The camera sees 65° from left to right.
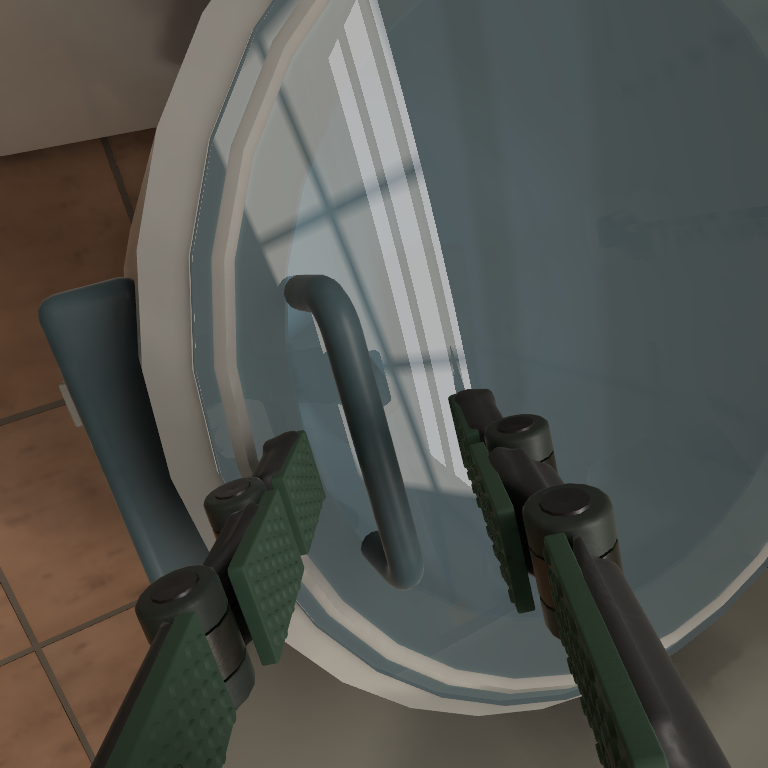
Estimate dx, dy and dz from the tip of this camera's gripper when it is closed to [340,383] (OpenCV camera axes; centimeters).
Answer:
(-1.3, -2.6, 0.8)

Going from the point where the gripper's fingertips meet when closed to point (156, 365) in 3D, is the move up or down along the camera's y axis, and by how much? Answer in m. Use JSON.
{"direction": "up", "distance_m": 0.032}

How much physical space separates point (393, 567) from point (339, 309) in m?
0.086

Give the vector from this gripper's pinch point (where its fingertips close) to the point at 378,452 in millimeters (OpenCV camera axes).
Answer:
(-2, -5, 13)

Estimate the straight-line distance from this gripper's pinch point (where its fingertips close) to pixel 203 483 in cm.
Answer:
7.5

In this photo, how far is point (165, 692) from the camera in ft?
0.296

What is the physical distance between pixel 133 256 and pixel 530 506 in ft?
0.617

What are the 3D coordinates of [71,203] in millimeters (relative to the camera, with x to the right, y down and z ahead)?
(-393, -227, 753)

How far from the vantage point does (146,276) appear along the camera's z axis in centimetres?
19.4

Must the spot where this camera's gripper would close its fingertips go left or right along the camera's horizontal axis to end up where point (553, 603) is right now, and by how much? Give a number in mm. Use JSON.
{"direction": "right", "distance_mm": 31}

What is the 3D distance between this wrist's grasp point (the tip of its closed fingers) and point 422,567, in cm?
4.7

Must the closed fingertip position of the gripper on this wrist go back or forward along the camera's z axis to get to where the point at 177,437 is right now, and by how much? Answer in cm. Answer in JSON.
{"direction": "forward", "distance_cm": 3.6}

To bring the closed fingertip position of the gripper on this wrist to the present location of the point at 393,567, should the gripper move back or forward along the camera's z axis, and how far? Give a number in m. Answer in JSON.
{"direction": "forward", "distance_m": 0.026}

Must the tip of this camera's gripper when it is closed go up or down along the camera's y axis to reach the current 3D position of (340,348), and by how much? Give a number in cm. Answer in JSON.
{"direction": "up", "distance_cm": 3.6}

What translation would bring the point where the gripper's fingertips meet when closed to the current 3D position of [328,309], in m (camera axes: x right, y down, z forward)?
(-0.016, -0.047, 0.002)

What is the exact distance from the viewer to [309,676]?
436mm

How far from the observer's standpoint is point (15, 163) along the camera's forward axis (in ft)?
2.371

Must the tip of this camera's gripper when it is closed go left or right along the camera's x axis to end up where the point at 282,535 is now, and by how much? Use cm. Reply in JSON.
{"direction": "left", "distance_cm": 2.4}

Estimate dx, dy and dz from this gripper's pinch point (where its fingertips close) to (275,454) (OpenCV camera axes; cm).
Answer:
(-3.1, -0.6, 0.1)
